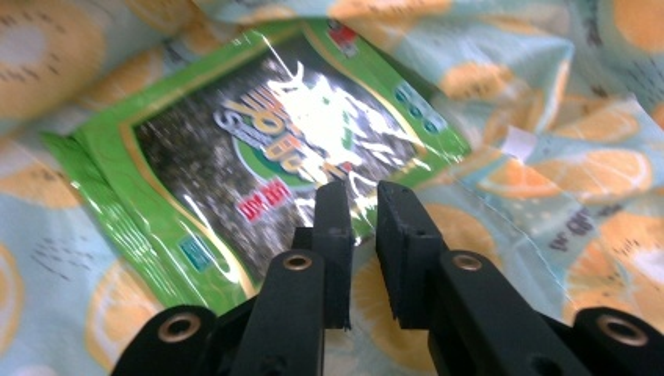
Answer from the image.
Of the two, the spot at x=335, y=116 and the spot at x=132, y=256, which is closest to the camera?
spot at x=132, y=256
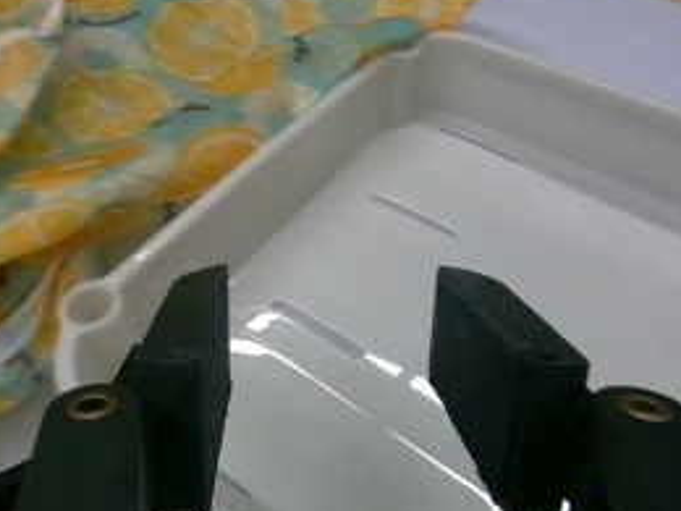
Of the two, the spot at x=399, y=17 and the spot at x=640, y=423, which is closest to the camera?
spot at x=640, y=423
